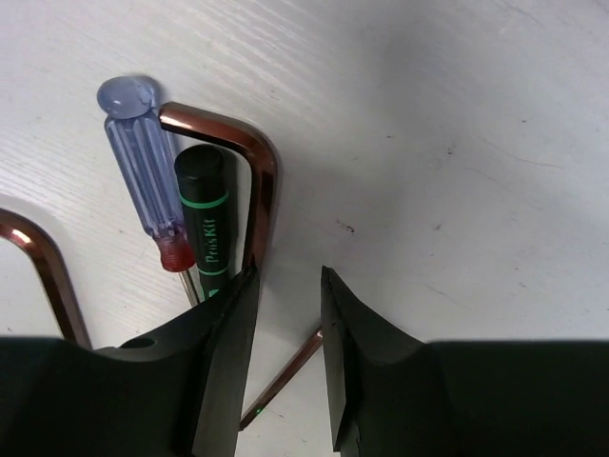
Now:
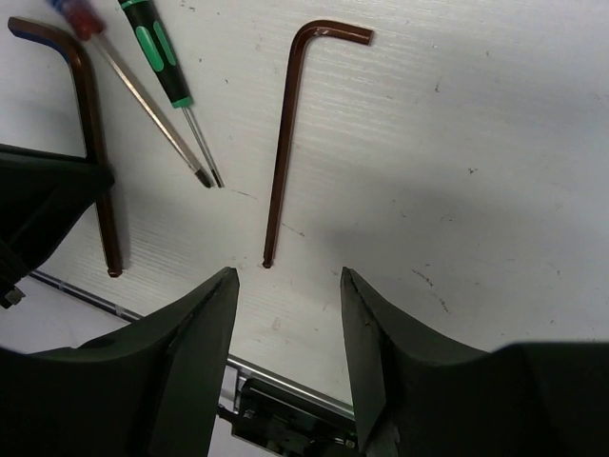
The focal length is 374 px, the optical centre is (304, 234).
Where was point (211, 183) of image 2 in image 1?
hidden
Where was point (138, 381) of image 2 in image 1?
on the gripper
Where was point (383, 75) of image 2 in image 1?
hidden
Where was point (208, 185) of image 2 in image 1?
hidden
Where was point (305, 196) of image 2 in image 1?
[295, 401]
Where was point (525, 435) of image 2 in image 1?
on the gripper
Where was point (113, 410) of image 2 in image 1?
on the gripper
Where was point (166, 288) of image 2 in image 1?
hidden
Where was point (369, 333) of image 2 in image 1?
on the gripper
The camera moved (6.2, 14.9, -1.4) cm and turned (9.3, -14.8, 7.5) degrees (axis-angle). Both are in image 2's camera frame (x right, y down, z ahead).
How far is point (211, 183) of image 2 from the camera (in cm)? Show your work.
In image 1: hidden, so can't triangulate
Depth by eye ≈ 22.4 cm
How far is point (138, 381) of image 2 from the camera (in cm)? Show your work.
In image 1: it moves with the camera, so can't triangulate
Depth by eye ≈ 6.0 cm
